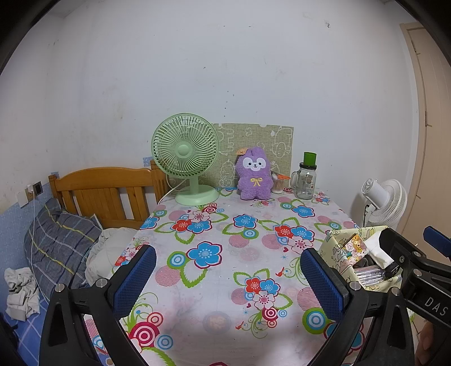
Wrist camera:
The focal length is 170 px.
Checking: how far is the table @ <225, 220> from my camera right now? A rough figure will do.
53 cm
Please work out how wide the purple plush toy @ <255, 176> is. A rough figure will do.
13 cm
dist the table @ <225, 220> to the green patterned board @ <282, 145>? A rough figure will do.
43 cm
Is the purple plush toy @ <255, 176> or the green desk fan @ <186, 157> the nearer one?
the green desk fan
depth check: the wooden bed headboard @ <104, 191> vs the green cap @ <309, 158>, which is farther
the wooden bed headboard
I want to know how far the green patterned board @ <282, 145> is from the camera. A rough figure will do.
72 cm
